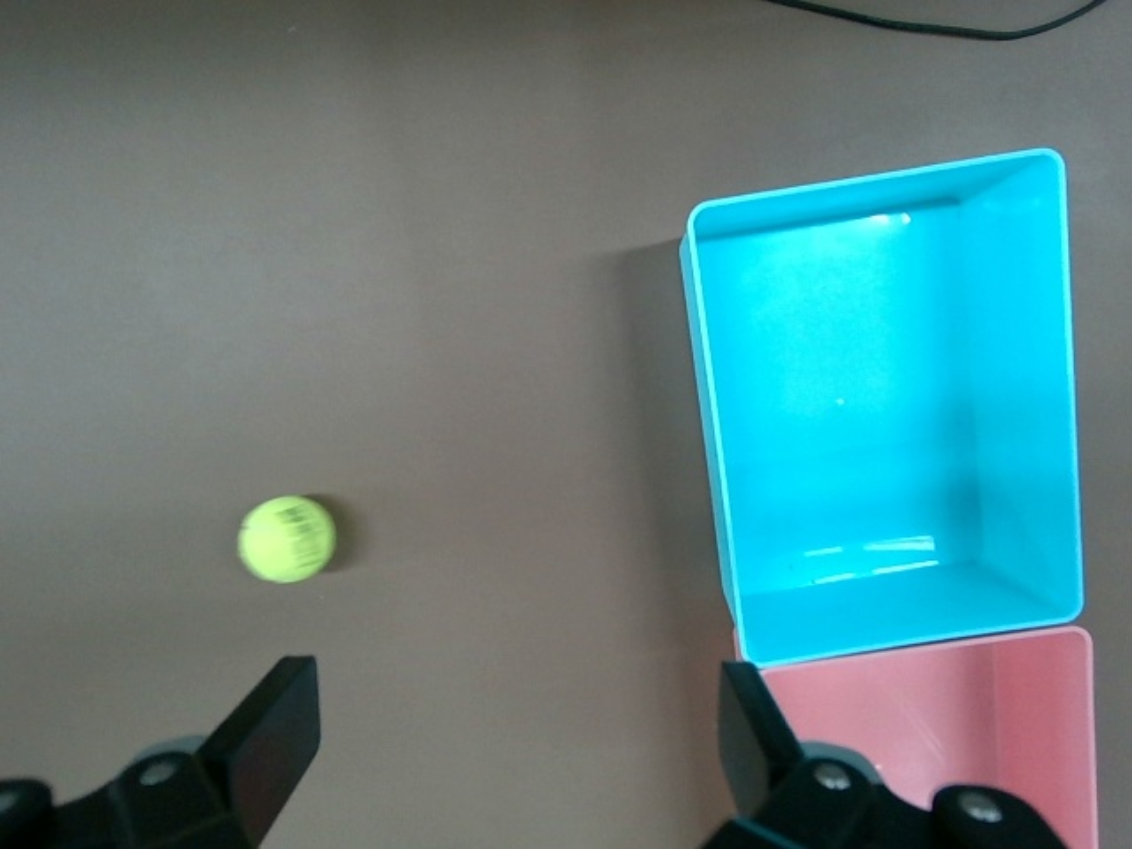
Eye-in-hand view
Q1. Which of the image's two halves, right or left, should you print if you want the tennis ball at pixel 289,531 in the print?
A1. left

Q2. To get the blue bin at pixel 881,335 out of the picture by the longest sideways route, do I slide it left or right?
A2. left

